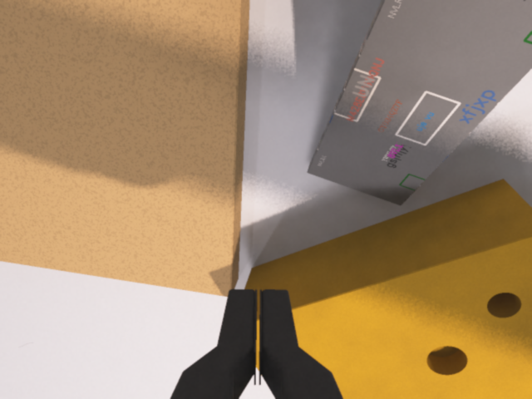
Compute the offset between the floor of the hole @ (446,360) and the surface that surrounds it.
0.012 m
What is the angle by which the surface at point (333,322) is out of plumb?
90°
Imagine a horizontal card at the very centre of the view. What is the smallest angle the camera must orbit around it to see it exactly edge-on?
64°
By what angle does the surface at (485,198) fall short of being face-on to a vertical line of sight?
90°
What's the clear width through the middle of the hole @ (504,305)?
0.014 m
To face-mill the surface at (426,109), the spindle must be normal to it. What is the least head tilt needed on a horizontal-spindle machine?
55°
